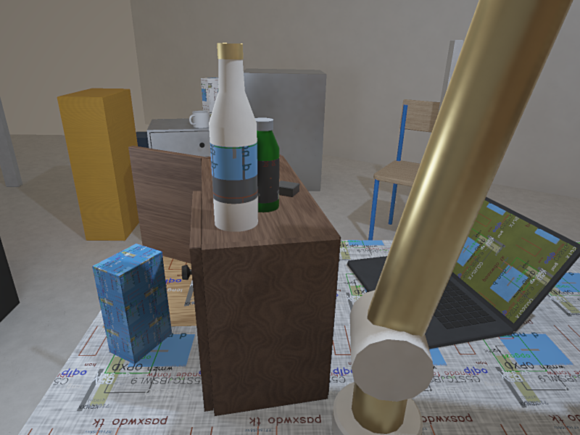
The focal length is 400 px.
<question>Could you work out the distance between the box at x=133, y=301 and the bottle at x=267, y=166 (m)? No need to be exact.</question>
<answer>Around 0.32 m, point to point.</answer>
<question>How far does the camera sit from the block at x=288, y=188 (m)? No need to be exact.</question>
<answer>The camera is 0.66 m from the block at x=288, y=188.</answer>
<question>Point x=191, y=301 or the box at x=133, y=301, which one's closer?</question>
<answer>The box at x=133, y=301 is nearer the lens.</answer>
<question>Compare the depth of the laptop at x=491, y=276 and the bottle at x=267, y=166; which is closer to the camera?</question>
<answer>The bottle, I think.</answer>
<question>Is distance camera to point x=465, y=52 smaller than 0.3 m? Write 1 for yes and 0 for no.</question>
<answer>0</answer>
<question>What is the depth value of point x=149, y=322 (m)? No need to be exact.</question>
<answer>The depth is 0.70 m.</answer>
